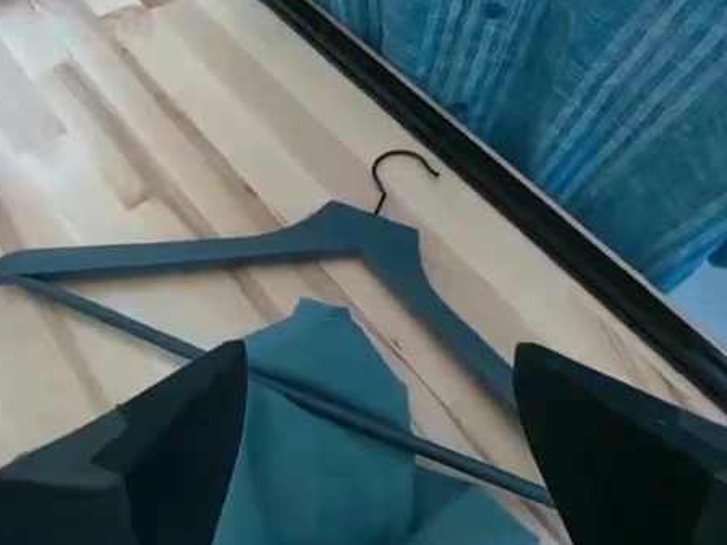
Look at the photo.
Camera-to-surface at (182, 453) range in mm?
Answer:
70 mm.
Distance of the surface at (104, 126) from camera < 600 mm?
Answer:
Yes.
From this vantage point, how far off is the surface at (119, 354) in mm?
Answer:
336 mm.
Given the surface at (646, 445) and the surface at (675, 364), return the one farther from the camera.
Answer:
The surface at (675, 364).
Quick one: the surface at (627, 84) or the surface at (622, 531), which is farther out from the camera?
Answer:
The surface at (627, 84).
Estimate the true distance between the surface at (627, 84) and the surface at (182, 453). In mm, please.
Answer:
371 mm.
